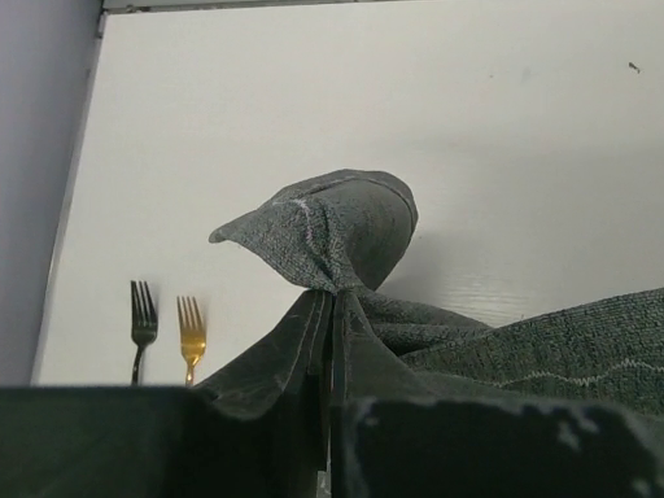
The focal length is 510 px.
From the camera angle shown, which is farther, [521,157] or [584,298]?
[521,157]

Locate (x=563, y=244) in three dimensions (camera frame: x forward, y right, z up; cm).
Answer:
(39.9, 18.5, 0.4)

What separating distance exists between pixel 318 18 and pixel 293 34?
0.028 m

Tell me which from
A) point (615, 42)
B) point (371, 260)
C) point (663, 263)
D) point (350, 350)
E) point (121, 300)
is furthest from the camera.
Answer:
point (121, 300)

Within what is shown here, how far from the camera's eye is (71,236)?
525mm

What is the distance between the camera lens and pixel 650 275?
0.379 m

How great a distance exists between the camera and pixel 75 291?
1.686 ft

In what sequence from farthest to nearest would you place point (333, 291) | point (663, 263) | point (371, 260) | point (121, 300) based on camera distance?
point (121, 300) > point (663, 263) > point (371, 260) > point (333, 291)

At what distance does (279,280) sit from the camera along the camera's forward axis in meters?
0.458

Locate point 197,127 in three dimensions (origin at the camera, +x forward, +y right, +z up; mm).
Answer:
(507, -133, 121)

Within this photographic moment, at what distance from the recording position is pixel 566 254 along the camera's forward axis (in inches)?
15.64

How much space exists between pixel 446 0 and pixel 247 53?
19.9cm

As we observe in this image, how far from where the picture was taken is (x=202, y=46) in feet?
1.710

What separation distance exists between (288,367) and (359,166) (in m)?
0.381

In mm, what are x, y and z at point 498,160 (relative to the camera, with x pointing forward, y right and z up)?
(423, 141, 75)

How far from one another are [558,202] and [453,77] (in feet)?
0.473

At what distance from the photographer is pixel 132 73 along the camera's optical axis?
21.23 inches

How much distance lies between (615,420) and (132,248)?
51.8cm

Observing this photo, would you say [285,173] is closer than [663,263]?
No

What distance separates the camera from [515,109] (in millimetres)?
426

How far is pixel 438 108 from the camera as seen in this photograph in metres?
0.444

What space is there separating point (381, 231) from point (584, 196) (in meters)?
0.294
